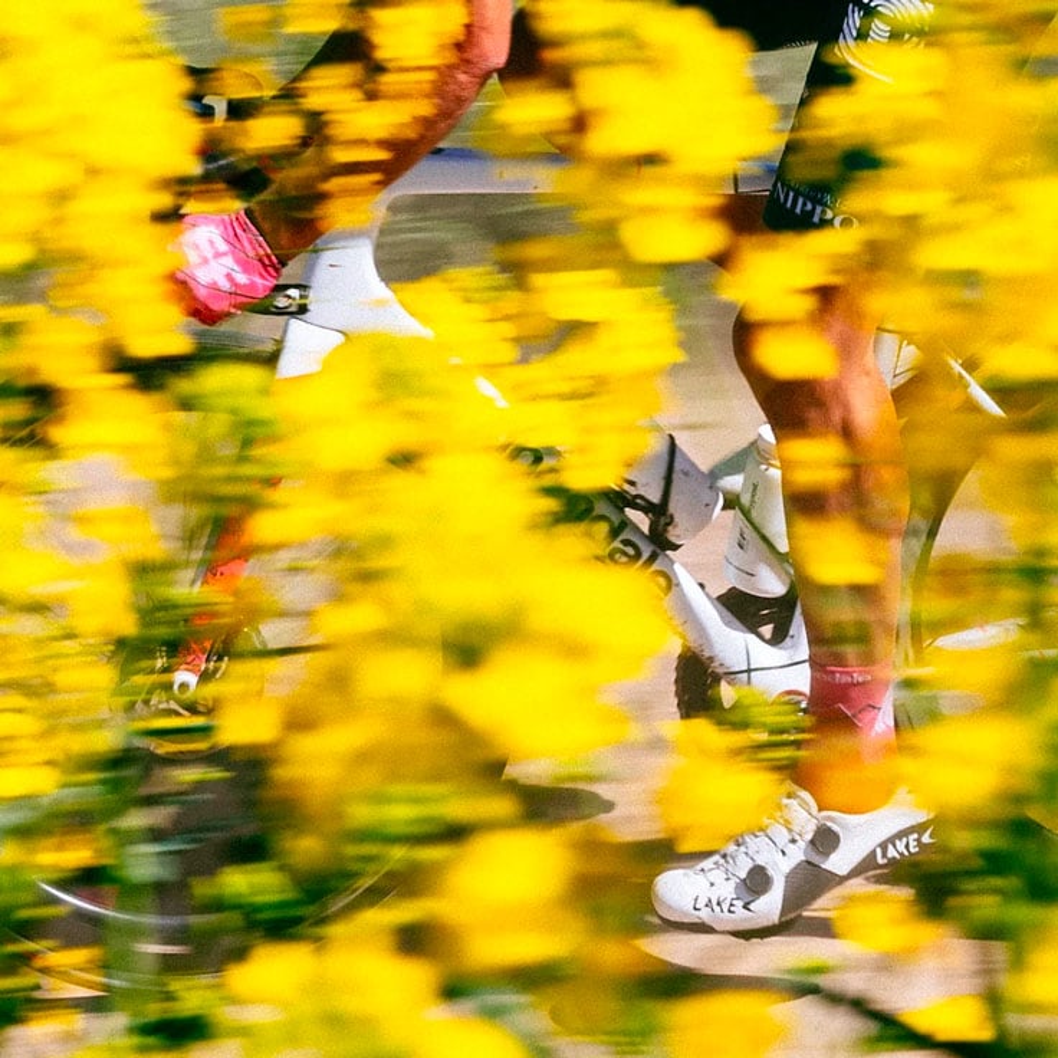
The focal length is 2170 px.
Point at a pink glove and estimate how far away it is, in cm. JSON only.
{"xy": [223, 265], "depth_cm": 217.1}
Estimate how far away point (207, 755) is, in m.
1.699
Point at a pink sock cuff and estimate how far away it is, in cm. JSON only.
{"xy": [854, 695], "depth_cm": 174.2}
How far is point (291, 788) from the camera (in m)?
1.630
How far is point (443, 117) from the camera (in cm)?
197.1
